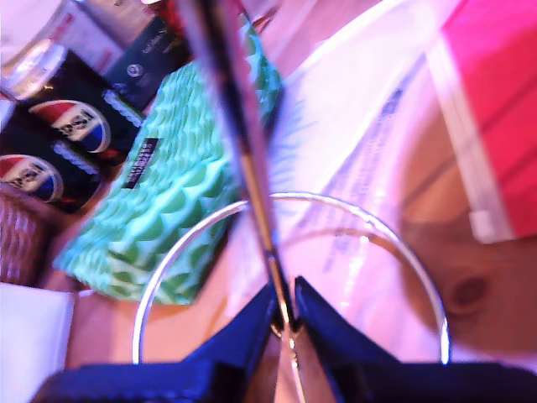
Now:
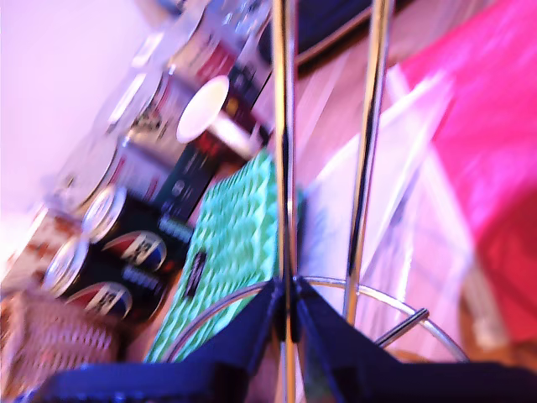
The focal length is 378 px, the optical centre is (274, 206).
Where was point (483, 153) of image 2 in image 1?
[502, 41]
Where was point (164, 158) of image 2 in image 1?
[120, 32]
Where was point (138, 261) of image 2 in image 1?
[73, 135]
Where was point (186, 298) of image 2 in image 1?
[127, 185]
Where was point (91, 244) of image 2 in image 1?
[15, 100]
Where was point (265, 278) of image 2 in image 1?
[224, 156]
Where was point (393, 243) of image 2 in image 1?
[381, 134]
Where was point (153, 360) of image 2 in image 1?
[77, 246]
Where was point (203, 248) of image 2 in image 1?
[155, 132]
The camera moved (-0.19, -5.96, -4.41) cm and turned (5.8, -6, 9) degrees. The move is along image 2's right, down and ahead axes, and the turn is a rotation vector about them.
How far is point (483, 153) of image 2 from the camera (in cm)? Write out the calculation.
Match in image 1: (502, 41)
Lens distortion: small
Without the rotation = (502, 41) rotated by (-5.8, 6, -9) degrees = (521, 38)
Disparity in y = 38 - 153 = -115 px
Pixels from centre = 38 - 206 = -168 px
Depth = (focal length * move down - pixels from centre * move ahead) / disparity = (378 * (-5.96) - (-168) * (-4.41)) / (-115) = (-2252.88 - 740.88) / (-115) = -2993.76 / (-115) = 26.0 cm
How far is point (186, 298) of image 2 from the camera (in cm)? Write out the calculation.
Match in image 1: (127, 185)
Lens distortion: small
Without the rotation = (127, 185) rotated by (-5.8, 6, -9) degrees = (172, 243)
Disparity in y = 243 - 298 = -55 px
Pixels from centre = 243 - 206 = 37 px
Depth = (focal length * move down - pixels from centre * move ahead) / disparity = (378 * (-5.96) - 37 * (-4.41)) / (-55) = (-2252.88 - (-163.17)) / (-55) = -2089.71 / (-55) = 38.0 cm
